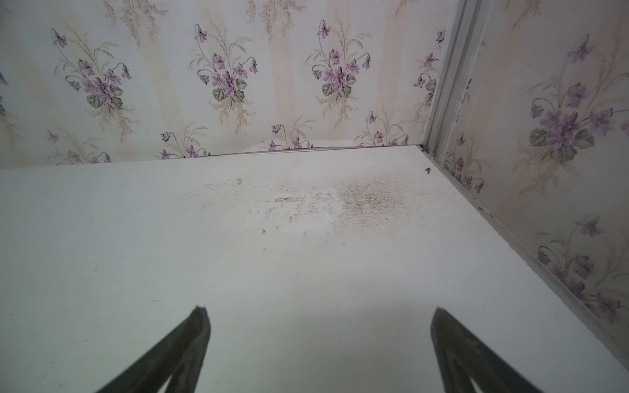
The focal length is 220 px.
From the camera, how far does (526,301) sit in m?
0.21

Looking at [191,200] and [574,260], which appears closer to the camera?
[574,260]

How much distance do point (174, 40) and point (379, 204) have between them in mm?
453

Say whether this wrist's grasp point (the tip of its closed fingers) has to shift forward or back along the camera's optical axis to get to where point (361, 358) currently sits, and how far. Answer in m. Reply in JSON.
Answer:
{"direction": "forward", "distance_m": 0.083}

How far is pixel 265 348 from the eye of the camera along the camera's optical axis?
0.19m

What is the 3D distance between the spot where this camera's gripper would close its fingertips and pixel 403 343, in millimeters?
135

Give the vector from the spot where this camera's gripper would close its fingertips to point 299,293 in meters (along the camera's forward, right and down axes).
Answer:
(0.128, -0.017, 0.042)

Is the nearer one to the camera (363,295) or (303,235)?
(363,295)

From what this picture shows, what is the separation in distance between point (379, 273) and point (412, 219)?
0.10 metres

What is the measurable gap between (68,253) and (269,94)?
0.39 meters

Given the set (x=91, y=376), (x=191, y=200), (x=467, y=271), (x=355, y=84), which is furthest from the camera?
(x=355, y=84)

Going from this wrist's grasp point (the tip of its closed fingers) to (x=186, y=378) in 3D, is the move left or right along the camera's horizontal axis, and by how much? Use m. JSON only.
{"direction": "left", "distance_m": 0.049}

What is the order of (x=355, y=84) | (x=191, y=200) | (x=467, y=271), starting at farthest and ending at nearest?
(x=355, y=84) → (x=191, y=200) → (x=467, y=271)

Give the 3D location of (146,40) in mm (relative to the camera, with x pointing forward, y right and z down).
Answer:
(398, -304, -260)

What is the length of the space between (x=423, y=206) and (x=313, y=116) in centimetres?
30.3

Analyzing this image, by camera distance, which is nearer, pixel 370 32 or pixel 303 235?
pixel 303 235

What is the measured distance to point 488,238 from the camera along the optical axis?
27.0 cm

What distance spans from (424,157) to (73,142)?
0.75 m

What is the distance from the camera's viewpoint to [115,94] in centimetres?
43.9

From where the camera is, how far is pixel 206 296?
0.22 meters

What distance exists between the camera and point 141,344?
191 millimetres

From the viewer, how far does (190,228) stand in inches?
11.79

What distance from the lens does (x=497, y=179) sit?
34.9 cm

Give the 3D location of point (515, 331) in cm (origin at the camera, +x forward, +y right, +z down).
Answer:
(19.0, 17.3, 11.0)

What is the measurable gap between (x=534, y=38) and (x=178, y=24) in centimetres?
54.5

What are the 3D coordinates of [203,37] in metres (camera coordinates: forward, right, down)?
(0.402, -0.204, -0.269)

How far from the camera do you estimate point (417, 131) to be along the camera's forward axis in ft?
1.71
